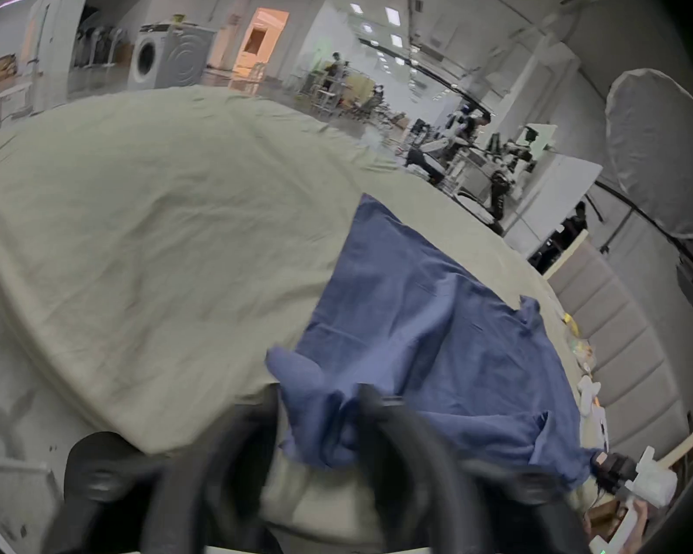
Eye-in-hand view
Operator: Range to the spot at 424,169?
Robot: 357 cm
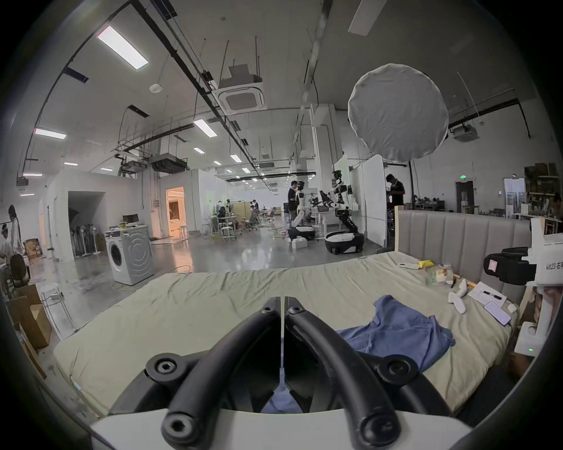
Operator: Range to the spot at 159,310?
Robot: 60 cm
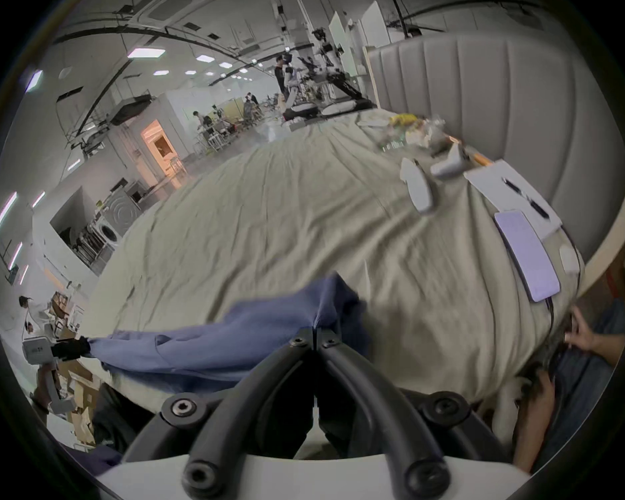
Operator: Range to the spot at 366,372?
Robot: 6 cm
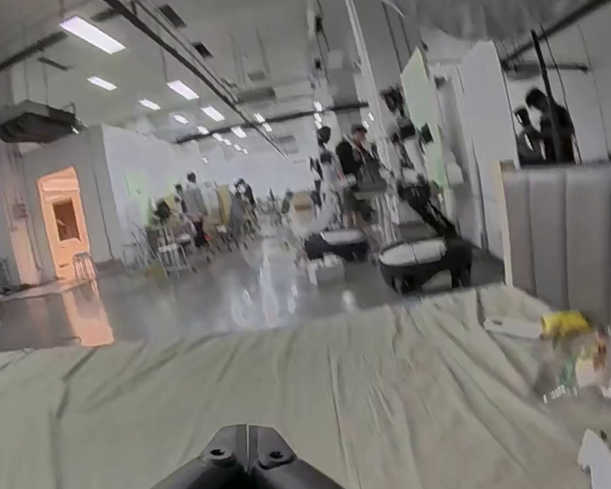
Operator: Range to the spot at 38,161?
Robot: 655 cm
